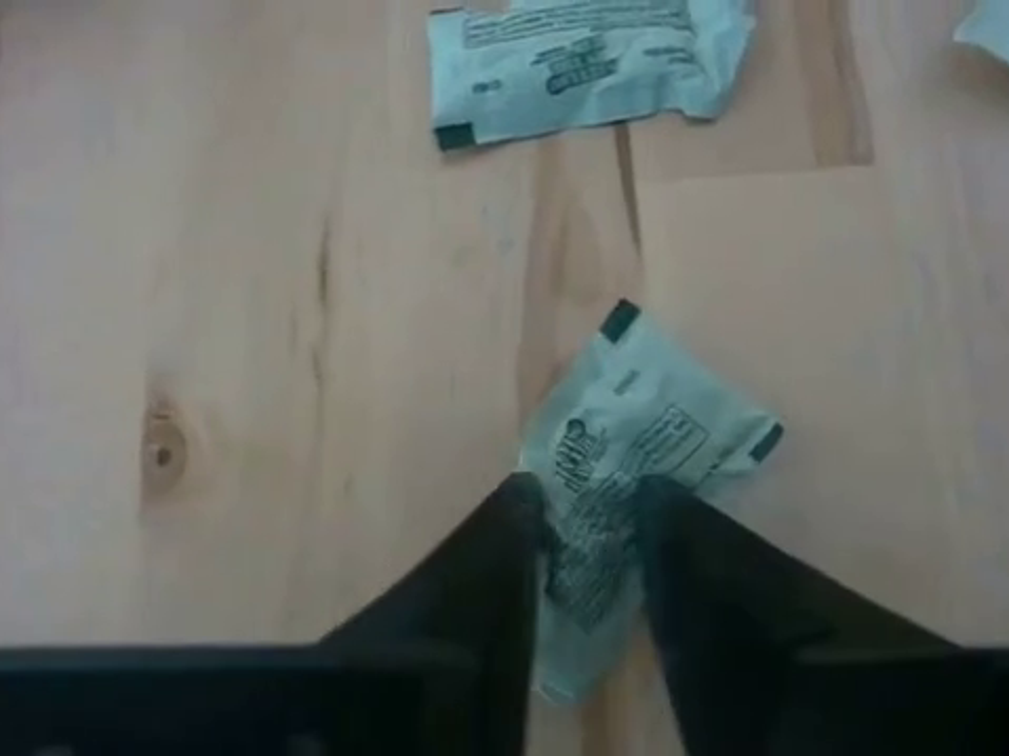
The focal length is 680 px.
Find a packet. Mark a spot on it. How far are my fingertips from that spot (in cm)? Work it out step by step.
Where the fingertips would meet: at (591, 504), depth ≈ 11.0 cm
Packet: at (548, 66), depth ≈ 12.0 cm
Ahead = object depth - fingertip depth = 12.0 - 11.0 = 1.0 cm
Right of the fingertips ≈ -0.6 cm
Down from the fingertips ≈ -7.5 cm
Total distance = sqrt(ahead^2 + right^2 + down^2) = sqrt(1.0^2 + (-0.6)^2 + (-7.5)^2) = 7.6 cm
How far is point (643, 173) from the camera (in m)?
0.12
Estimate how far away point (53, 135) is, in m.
0.13
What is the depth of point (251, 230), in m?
0.12
